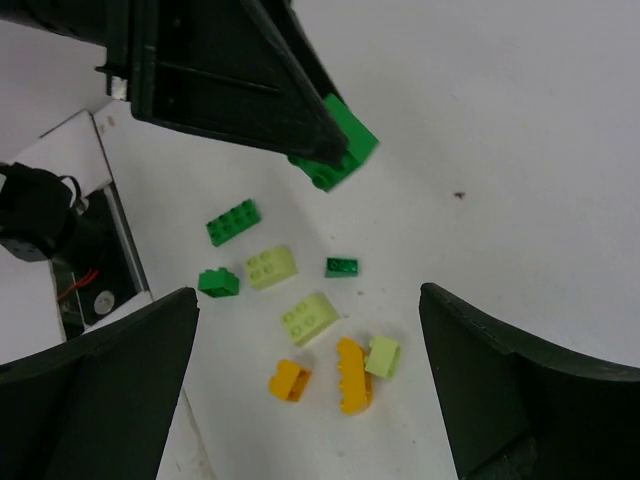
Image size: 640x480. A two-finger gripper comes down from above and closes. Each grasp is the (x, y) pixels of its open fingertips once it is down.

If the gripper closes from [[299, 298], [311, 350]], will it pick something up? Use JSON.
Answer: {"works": true}

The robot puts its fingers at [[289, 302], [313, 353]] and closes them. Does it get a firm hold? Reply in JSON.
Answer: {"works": true}

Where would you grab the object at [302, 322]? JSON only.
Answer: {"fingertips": [[296, 299], [325, 341]]}

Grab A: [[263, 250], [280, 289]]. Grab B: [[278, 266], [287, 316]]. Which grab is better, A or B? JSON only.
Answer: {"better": "A", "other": "finger_hits_object"}

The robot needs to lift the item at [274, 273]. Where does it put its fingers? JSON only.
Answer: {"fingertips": [[252, 295], [287, 243]]}

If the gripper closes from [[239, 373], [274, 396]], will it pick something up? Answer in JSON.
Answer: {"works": false, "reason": "finger_hits_object"}

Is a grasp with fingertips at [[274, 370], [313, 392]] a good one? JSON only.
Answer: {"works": true}

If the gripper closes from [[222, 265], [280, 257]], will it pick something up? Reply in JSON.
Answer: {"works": false, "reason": "slips"}

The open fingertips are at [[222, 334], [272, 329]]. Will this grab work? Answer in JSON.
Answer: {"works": false, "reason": "misses"}

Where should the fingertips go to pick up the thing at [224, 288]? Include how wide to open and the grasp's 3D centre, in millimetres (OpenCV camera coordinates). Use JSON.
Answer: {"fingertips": [[195, 287], [252, 278]], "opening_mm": 71, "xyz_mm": [-108, 45, 435]}

